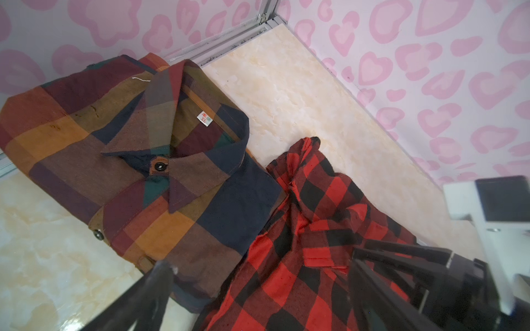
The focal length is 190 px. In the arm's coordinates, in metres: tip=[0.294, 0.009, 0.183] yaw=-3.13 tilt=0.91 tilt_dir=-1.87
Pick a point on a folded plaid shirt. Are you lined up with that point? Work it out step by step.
Folded plaid shirt: at (129, 160)
Going straight down, the gripper lands at: (213, 259)
Offset right in the image ≈ -0.103 m
Offset up in the image ≈ 0.099 m
Image right, in the arm's axes = (cos(yaw), sin(yaw)) = (cos(-3.13), sin(-3.13)) = (-1.000, -0.012)
Image up, in the arm's axes = (-sin(yaw), cos(yaw)) = (0.012, -1.000)
Move = offset right × image right + offset up × image up = -0.103 × (-1.000, -0.012) + 0.099 × (0.012, -1.000) = (0.104, -0.098) m
Goal = tip + move = (0.294, 0.009) + (0.104, -0.098) = (0.398, -0.089) m
Distance to move = √(0.104² + (-0.098)²) = 0.143 m
Lined up (within 0.02 m)? 0.143 ≥ 0.02, so no
